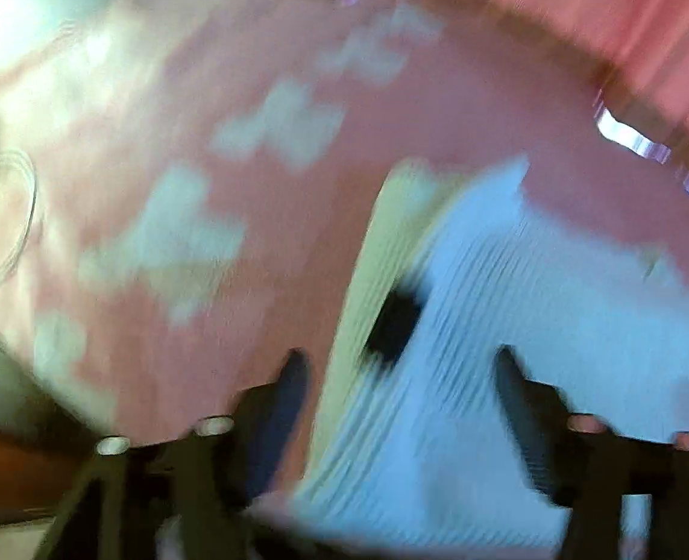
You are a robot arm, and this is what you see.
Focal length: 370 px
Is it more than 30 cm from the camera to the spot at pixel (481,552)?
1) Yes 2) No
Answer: 2
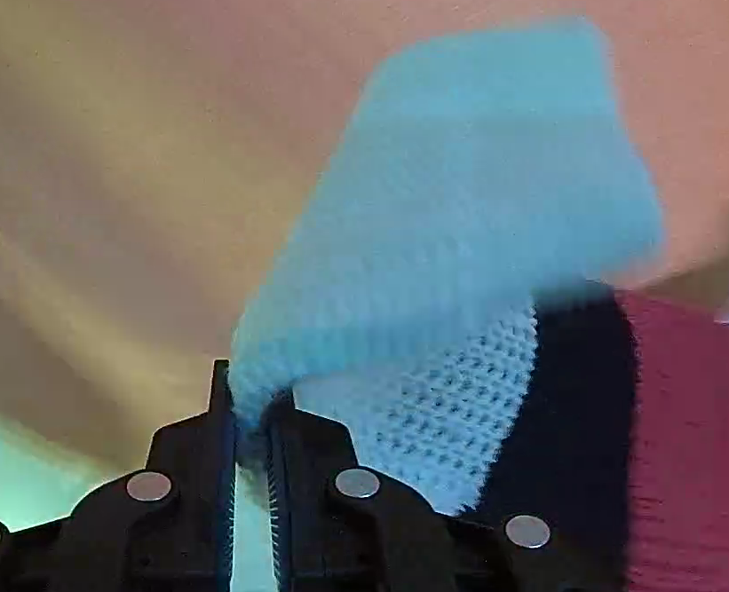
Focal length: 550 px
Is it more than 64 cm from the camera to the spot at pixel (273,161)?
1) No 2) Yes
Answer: 1
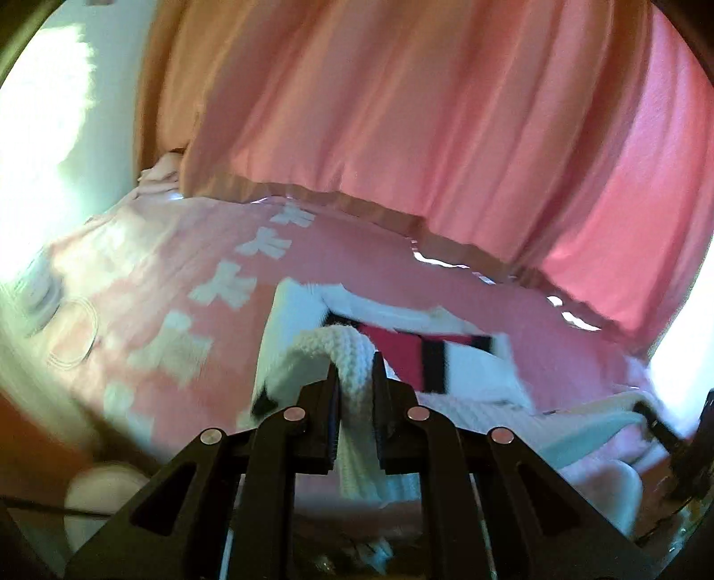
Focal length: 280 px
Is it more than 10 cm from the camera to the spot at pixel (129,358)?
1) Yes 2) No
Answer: 1
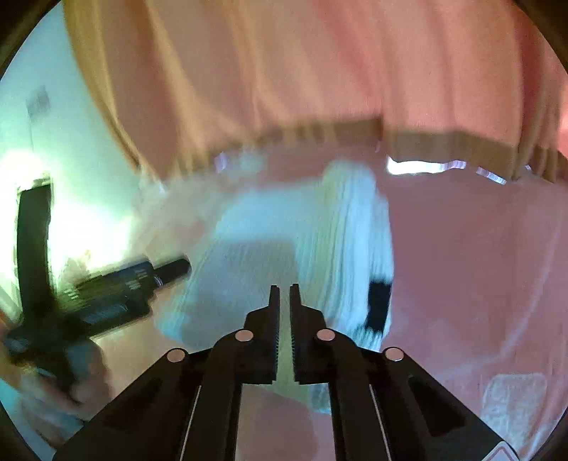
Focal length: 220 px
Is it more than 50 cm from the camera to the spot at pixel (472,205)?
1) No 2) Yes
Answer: 1
